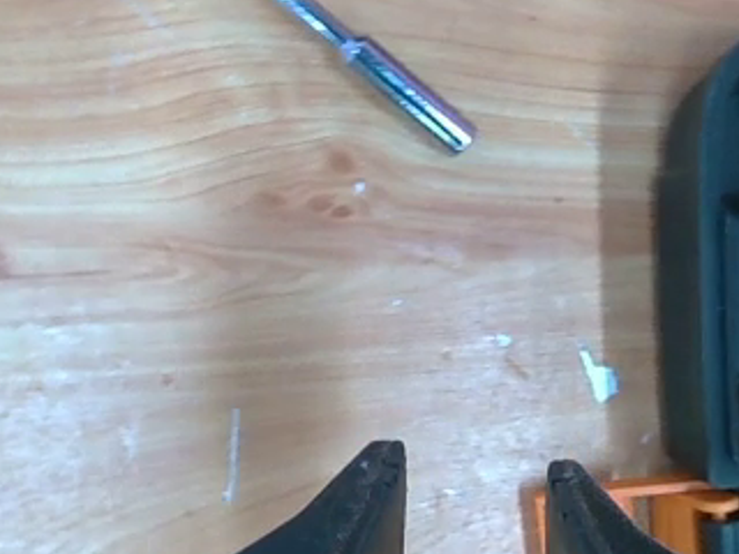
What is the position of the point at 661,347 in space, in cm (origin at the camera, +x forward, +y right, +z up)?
(23.0, 7.7, -1.8)

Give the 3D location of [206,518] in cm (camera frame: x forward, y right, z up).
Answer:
(21.0, -3.7, -5.6)

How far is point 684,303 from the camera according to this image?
0.208 meters

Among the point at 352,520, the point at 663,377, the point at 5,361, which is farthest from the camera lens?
the point at 663,377

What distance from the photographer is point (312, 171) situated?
21.6 centimetres

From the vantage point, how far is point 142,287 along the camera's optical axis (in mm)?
209

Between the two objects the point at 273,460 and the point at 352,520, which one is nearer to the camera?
the point at 352,520

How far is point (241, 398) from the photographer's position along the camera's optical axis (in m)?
0.212

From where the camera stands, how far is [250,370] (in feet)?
0.697

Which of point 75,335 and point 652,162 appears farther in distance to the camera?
point 652,162

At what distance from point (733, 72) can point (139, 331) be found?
145mm

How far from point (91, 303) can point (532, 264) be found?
0.104 meters

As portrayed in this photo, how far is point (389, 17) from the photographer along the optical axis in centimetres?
22.0

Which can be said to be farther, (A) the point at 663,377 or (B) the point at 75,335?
(A) the point at 663,377

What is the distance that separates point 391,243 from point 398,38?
0.049 metres

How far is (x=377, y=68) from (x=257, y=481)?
0.099m

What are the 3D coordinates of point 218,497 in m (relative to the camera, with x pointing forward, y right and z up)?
(0.211, -0.035, -0.051)

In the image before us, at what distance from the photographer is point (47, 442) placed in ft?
0.671

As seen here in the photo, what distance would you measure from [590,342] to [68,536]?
13.2 cm

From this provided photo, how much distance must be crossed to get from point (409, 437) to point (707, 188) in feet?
0.299

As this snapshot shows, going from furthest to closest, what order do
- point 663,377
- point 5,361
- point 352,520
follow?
1. point 663,377
2. point 5,361
3. point 352,520

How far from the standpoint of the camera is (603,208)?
0.229 m

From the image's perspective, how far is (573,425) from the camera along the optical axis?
22.6 cm
